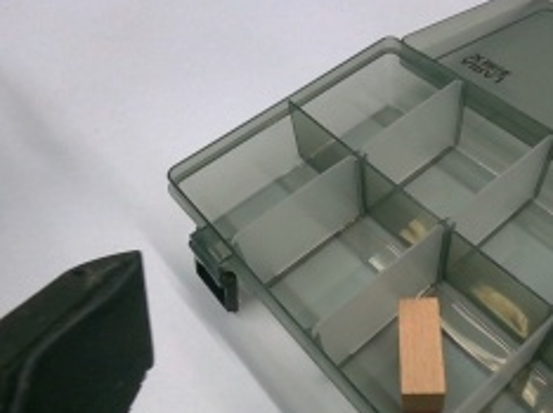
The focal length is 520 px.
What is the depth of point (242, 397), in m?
0.198
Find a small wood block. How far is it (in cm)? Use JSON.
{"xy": [421, 359], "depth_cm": 17.5}
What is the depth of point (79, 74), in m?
0.320
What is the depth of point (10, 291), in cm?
23.3
